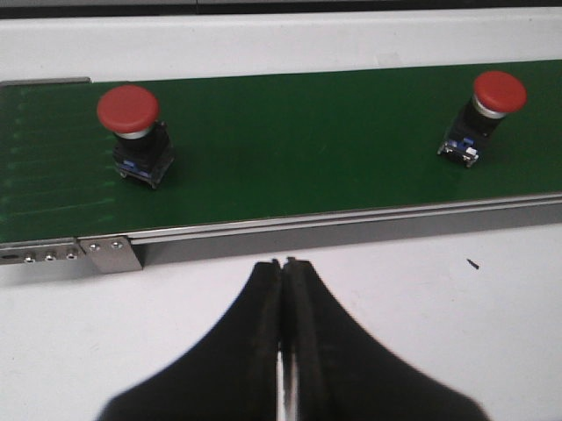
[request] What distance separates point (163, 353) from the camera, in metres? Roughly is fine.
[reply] 0.34 metres
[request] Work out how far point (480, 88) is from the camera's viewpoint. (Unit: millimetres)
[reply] 318 millimetres
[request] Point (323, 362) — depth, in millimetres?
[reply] 70 millimetres
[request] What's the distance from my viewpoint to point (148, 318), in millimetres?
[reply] 354 millimetres
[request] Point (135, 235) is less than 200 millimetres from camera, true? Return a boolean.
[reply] false
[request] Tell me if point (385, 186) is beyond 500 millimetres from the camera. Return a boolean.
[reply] false
